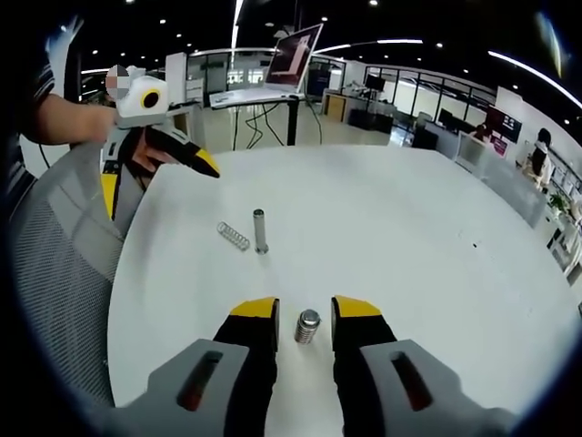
Between the spot at pixel (349,209) and the sprung pin located at (306,326), the one that comes first in depth is the sprung pin located at (306,326).
The distance from the camera to the spot at pixel (370,64) comes out to 4.5 m.
The spot at pixel (362,213) and the spot at pixel (427,94) differ in depth, and the closer of them is the spot at pixel (362,213).
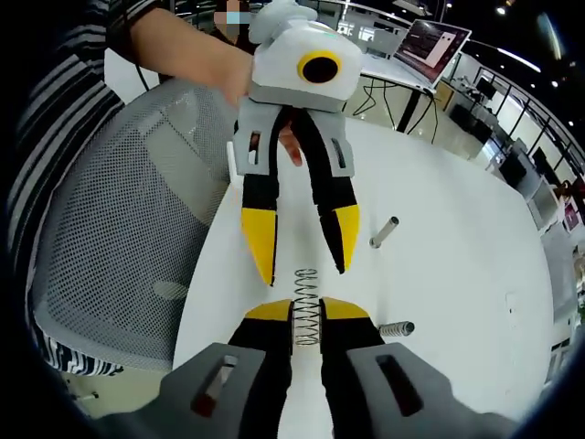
Between the spot at pixel (132,212) and the spot at pixel (411,189), the one that comes first in depth is the spot at pixel (132,212).
The distance from the camera to the spot at pixel (152,263) comes out to 0.2 m.
The spot at pixel (374,229) and the spot at pixel (159,212) differ in depth, and the closer of them is the spot at pixel (159,212).
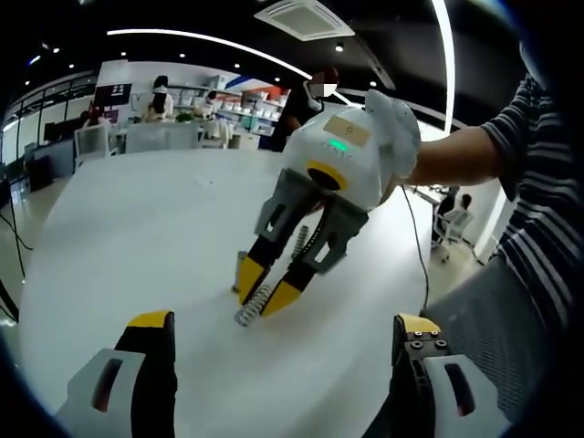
Between the spot at pixel (167,116) and the spring located at (251,309), the one that comes first in depth is the spring located at (251,309).
The distance from the camera to the spot at pixel (354,138) comes out to 0.1 m.
The spot at pixel (325,318) and the spot at pixel (417,236) differ in depth, and the closer of them is the spot at pixel (325,318).
